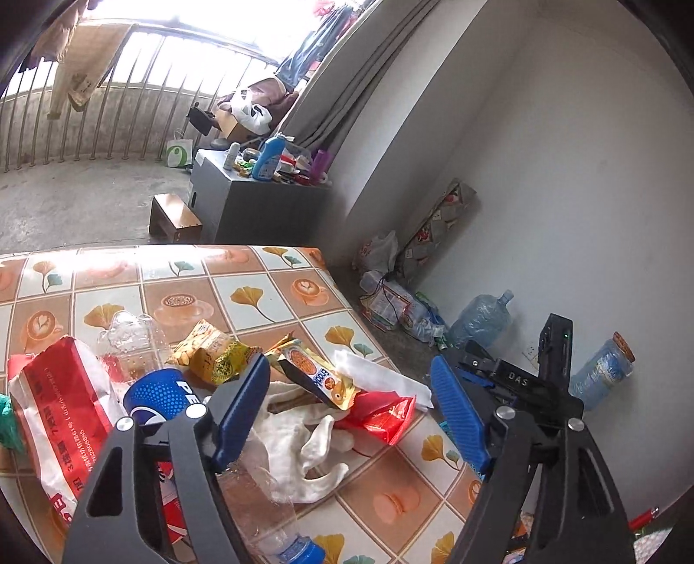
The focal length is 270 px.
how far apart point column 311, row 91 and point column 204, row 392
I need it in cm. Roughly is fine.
Approx. 132 centimeters
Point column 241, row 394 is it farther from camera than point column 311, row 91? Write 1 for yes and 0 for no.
0
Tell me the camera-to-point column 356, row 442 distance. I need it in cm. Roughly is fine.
Approx. 25 centimeters
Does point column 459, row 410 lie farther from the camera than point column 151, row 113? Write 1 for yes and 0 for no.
0
